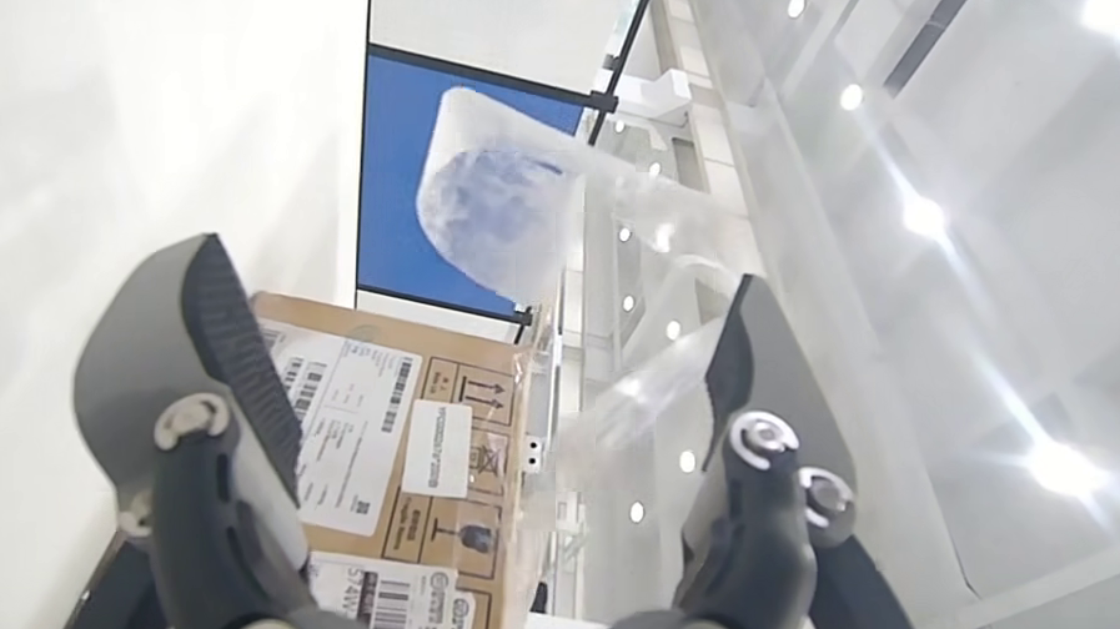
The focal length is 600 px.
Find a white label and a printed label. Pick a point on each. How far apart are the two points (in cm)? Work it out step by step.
White label: pixel (440, 429), depth ≈ 28.9 cm
Printed label: pixel (345, 388), depth ≈ 28.9 cm
Gap in the image plane ≈ 5.0 cm
Depth gap = 28.9 - 28.9 = 0.0 cm
Total distance = √(gap in the image plane² + depth gap²) = √(5.0² + 0.0²) = 5.0 cm
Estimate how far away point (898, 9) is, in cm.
500.8
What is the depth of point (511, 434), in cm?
29.7
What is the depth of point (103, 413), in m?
0.08
